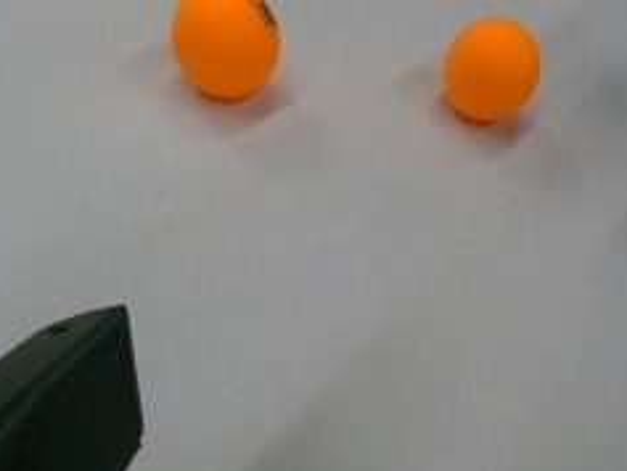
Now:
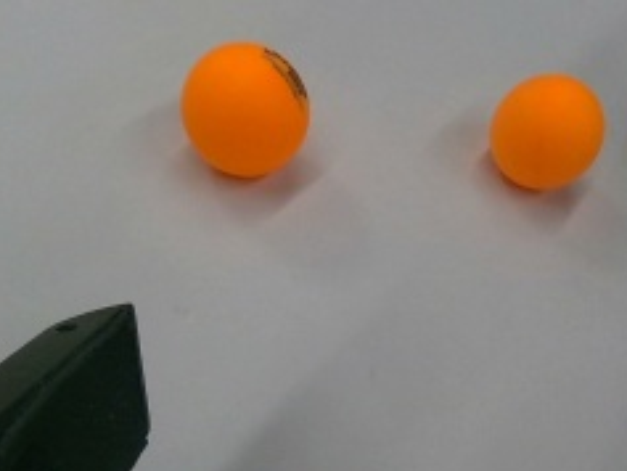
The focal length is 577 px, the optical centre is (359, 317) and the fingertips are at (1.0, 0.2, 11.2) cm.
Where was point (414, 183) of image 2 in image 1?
[374, 112]
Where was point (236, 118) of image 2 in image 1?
[215, 40]
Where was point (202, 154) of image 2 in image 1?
[188, 76]
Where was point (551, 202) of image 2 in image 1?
[498, 134]
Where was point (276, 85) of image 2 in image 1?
[249, 14]
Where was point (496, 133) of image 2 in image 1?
[447, 70]
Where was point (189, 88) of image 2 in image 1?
[177, 17]
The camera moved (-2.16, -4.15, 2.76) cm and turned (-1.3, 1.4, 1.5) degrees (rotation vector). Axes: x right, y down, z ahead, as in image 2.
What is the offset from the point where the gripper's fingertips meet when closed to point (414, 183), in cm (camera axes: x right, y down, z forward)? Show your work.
Same point in image 1: (374, 112)
Lens distortion: small
With the camera's turn undone = (374, 112) rotated by (1.3, -1.4, -1.5) degrees = (354, 97)
Parallax in y = 97 - 183 = -86 px
Pixels from centre = 97 - 317 = -220 px
Depth = (focal length × move down - pixels from centre × move ahead) / parallax = (577 × (-4.15) - (-220) × 2.76) / (-86) = (-2394.55 - (-607.2)) / (-86) = -1787.35 / (-86) = 20.8 cm
Right of the camera = (x - centre x) × depth / focal length = (414 - 359) × 20.8 / 577 = 2.0 cm
Down from the camera = (y - centre y) × depth / focal length = (183 - 317) × 20.8 / 577 = -4.8 cm
From the fingertips = (right, down, depth) - fingertips = (2.0, -4.8, 20.8) - (1.0, 0.2, 11.2) = (1.0, -5.0, 9.6) cm
Between the fingers? no
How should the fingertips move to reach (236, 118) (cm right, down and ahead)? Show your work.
Same point in image 1: (215, 40)
Lens distortion: small
With the camera's turn undone = (215, 40) rotated by (1.3, -1.4, -1.5) degrees = (191, 26)
Parallax in y = 26 - 118 = -92 px
Pixels from centre = 26 - 317 = -291 px
Depth = (focal length × move down - pixels from centre × move ahead) / parallax = (577 × (-4.15) - (-291) × 2.76) / (-92) = (-2394.55 - (-803.16)) / (-92) = -1591.39 / (-92) = 17.3 cm
Right of the camera = (x - centre x) × depth / focal length = (236 - 359) × 17.3 / 577 = -3.7 cm
Down from the camera = (y - centre y) × depth / focal length = (118 - 317) × 17.3 / 577 = -6.0 cm
From the fingertips = (right, down, depth) - fingertips = (-3.7, -6.0, 17.3) - (1.0, 0.2, 11.2) = (-4.7, -6.2, 6.1) cm
Between the fingers? no
